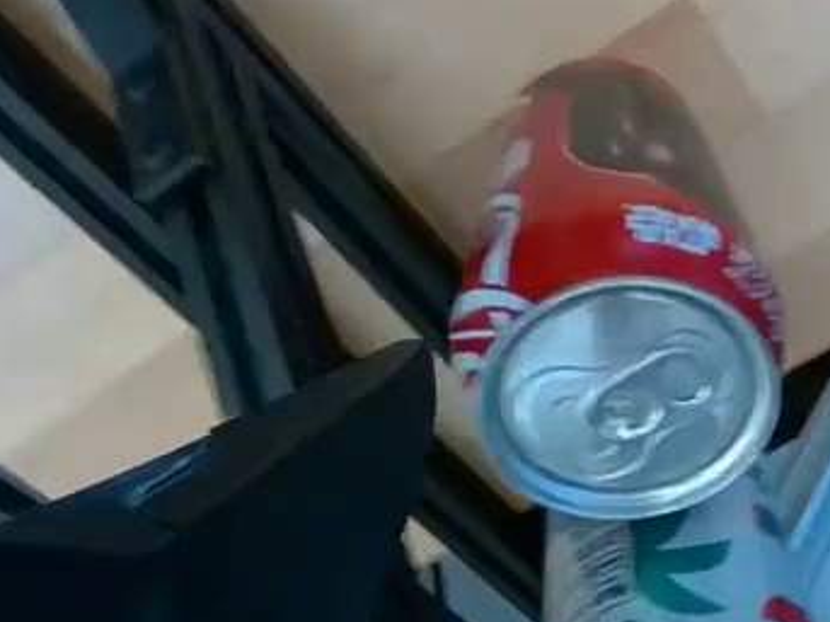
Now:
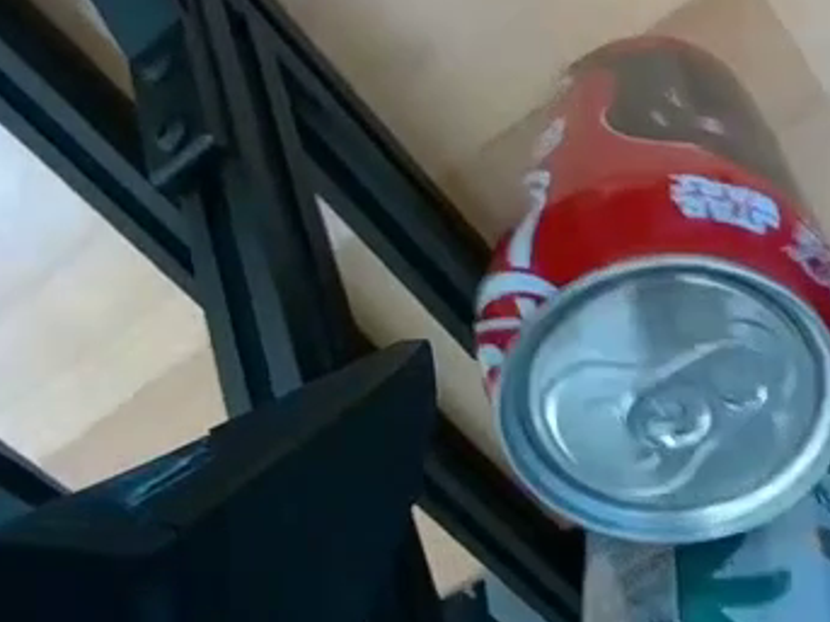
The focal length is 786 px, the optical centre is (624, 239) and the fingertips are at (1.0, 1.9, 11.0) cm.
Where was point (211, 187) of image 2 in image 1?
[198, 205]
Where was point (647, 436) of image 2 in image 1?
[605, 430]
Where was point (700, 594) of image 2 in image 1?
[652, 562]
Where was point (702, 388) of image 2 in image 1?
[653, 388]
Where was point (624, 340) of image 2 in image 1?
[586, 348]
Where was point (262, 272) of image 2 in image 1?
[251, 287]
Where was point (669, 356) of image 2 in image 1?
[624, 362]
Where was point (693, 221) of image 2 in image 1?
[645, 246]
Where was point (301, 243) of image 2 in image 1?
[283, 257]
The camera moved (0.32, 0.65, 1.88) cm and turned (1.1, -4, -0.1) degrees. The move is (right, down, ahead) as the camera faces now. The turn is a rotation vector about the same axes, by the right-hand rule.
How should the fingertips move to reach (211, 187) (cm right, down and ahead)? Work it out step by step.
In image 1: (198, 205)
Lens distortion: small
With the camera's turn undone = (198, 205) rotated by (-1.1, 4, 0.1) degrees = (267, 220)
Parallax in x = 267 − 211 = 56 px
Pixels from centre = 267 − 624 = -357 px
Depth = (focal length × move right − pixels from centre × move ahead) ÷ parallax = (786 × 0.32 − (-357) × 1.88) ÷ 56 = (251.52 − (-671.16)) ÷ 56 = 922.68 ÷ 56 = 16.5 cm
Right of the camera = (x − centre x) × depth ÷ focal length = (211 − 624) × 16.5 ÷ 786 = -8.7 cm
Down from the camera = (y − centre y) × depth ÷ focal length = (187 − 239) × 16.5 ÷ 786 = -1.1 cm
From the fingertips = (right, down, depth) − fingertips = (-8.7, -1.1, 16.5) − (1.0, 1.9, 11.0) = (-9.7, -3.0, 5.5) cm
Is that point where the fingertips would close? no
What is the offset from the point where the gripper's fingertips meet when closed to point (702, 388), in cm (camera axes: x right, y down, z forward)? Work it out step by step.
In image 1: (653, 388)
Lens distortion: small
With the camera's turn undone = (653, 388) rotated by (-1.1, 4, 0.1) degrees = (708, 405)
Parallax in y = 405 − 388 = 17 px
Pixels from centre = 405 − 239 = 166 px
Depth = (focal length × move down − pixels from centre × move ahead) ÷ parallax = (786 × 0.65 − 166 × 1.88) ÷ 17 = (510.9 − 312.08) ÷ 17 = 198.82 ÷ 17 = 11.7 cm
Right of the camera = (x − centre x) × depth ÷ focal length = (702 − 624) × 11.7 ÷ 786 = 1.2 cm
Down from the camera = (y − centre y) × depth ÷ focal length = (388 − 239) × 11.7 ÷ 786 = 2.2 cm
From the fingertips = (right, down, depth) − fingertips = (1.2, 2.2, 11.7) − (1.0, 1.9, 11.0) = (0.2, 0.3, 0.7) cm
Is that point where the fingertips would close? maybe
